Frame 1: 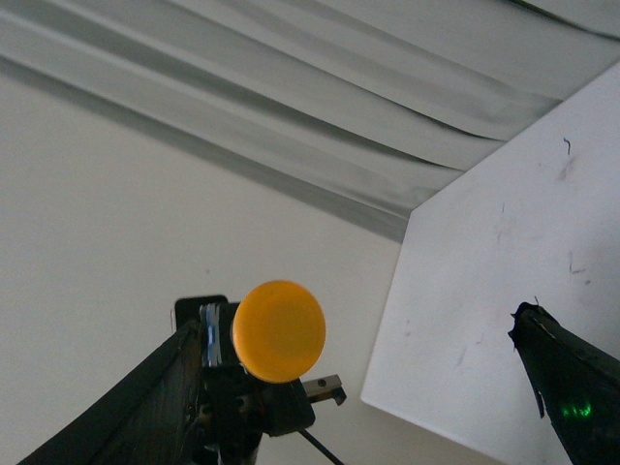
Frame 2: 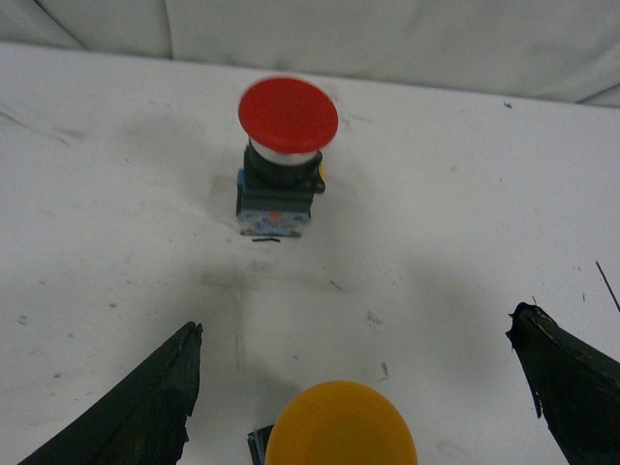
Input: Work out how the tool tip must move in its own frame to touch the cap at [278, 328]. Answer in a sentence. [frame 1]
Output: Shift 20 mm to the left, 32 mm down and 32 mm forward.
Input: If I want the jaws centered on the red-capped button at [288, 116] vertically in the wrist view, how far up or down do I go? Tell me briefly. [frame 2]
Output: Should be 37 mm up.
